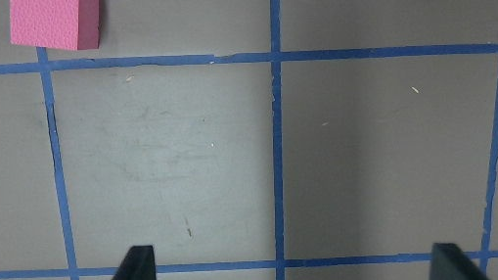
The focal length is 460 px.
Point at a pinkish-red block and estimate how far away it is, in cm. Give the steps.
Pixel: (54, 13)
Opposite edges: (10, 9), (97, 18)
Size in pixels = sqrt((97 - 10)**2 + (18 - 9)**2) = 87 px
True size ~ 7.6 cm
Distance from the camera = focal length * true size / size in pixels = 460 * 7.6 / 87 = 40.2 cm
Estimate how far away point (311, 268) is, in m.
0.54
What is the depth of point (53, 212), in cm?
51.7
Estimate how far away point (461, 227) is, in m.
0.53
